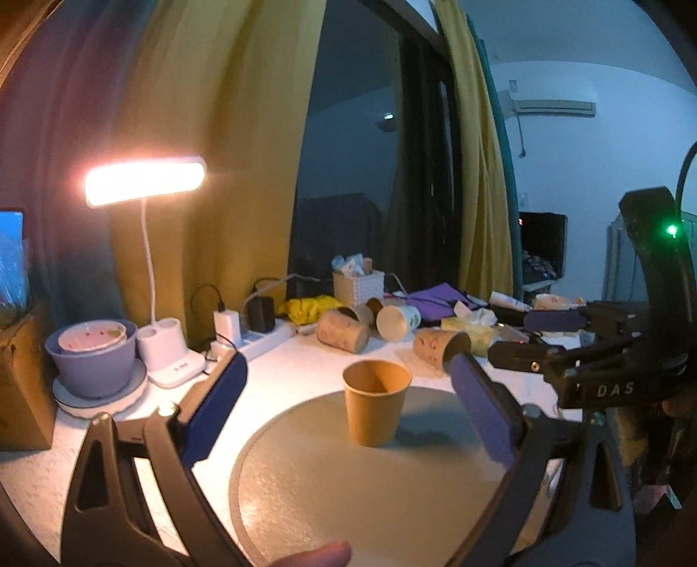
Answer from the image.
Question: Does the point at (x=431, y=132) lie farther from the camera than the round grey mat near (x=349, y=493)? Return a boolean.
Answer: True

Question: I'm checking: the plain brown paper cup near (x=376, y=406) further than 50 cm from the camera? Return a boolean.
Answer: False

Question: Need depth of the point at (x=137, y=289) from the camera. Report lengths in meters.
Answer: 0.337 m.

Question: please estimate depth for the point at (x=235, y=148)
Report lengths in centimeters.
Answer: 41.6 cm.

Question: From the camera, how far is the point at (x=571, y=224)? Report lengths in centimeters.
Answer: 150.2 cm.

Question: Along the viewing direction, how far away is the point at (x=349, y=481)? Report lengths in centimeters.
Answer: 19.7 cm.

